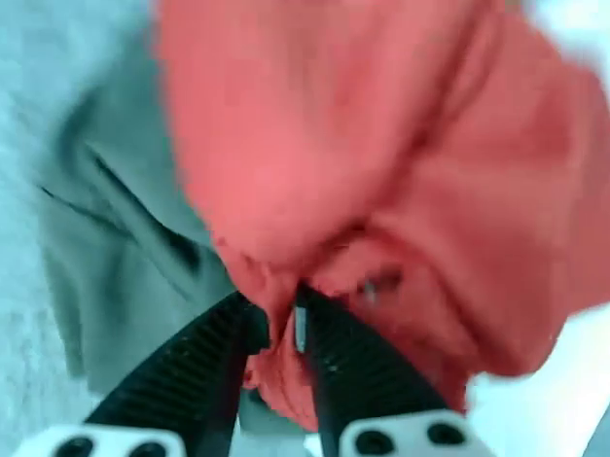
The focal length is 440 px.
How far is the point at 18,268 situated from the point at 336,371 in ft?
0.57

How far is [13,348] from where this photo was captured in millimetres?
210

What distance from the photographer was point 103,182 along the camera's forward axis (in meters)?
0.18

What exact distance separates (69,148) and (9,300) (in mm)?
82

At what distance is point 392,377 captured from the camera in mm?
93

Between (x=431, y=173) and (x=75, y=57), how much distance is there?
150 millimetres

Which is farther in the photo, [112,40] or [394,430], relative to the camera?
[112,40]

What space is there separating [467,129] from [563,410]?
0.17 meters

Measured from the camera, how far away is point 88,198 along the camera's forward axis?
0.18m

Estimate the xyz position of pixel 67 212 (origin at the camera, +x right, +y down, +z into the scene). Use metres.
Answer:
(-0.100, -0.007, 0.184)

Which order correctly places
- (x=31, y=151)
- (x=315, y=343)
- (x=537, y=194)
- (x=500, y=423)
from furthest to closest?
1. (x=500, y=423)
2. (x=31, y=151)
3. (x=537, y=194)
4. (x=315, y=343)

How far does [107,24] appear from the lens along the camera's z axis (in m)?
0.18

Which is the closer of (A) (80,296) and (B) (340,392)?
(B) (340,392)

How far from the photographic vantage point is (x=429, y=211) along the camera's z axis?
0.15 metres

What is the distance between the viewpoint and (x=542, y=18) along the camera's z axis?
0.19m

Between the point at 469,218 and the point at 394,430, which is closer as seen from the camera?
the point at 394,430

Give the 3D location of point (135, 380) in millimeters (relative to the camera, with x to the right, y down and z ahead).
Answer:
(-35, 31, 90)

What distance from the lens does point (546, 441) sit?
239 millimetres

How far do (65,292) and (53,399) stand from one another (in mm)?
64

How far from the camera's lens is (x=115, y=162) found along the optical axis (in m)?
0.18

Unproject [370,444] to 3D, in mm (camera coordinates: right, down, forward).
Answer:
(11, 37, 76)

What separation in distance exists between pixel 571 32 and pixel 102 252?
0.728ft

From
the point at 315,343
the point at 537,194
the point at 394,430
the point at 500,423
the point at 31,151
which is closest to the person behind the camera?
the point at 394,430
